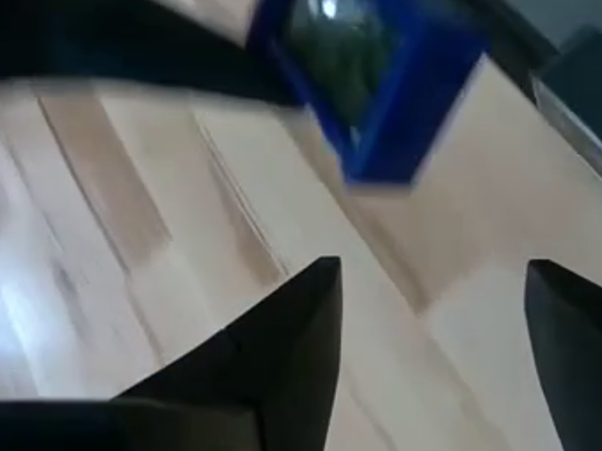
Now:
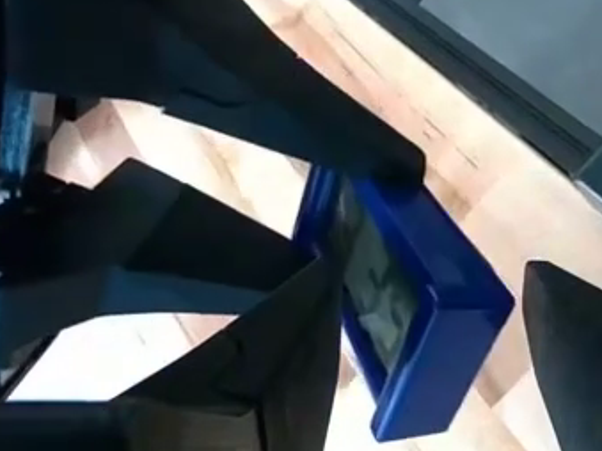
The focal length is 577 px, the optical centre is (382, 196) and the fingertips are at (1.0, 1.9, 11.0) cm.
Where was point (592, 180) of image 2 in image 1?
[553, 81]
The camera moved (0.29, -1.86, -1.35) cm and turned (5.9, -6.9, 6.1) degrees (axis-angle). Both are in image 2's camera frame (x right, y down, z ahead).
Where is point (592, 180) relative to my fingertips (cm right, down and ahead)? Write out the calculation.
Same point in image 1: (553, 81)
Lens distortion: small
Without the rotation = (553, 81) rotated by (-5.9, 6.9, -6.1) degrees = (617, 117)
Parallax in y = 117 − 180 = -63 px
Pixels from centre = 117 − 196 = -79 px
Depth = (focal length × move down − pixels from centre × move ahead) ÷ parallax = (577 × (-1.86) − (-79) × (-1.35)) ÷ (-63) = (-1073.22 − 106.65) ÷ (-63) = -1179.87 ÷ (-63) = 18.7 cm
Right of the camera = (x − centre x) × depth ÷ focal length = (592 − 382) × 18.7 ÷ 577 = 6.8 cm
Down from the camera = (y − centre y) × depth ÷ focal length = (180 − 196) × 18.7 ÷ 577 = -0.5 cm
Offset = (right, down, depth) − fingertips = (6.8, -0.5, 18.7) − (1.0, 1.9, 11.0) = (5.8, -2.4, 7.7) cm
Would the fingertips close on that exact spot? no
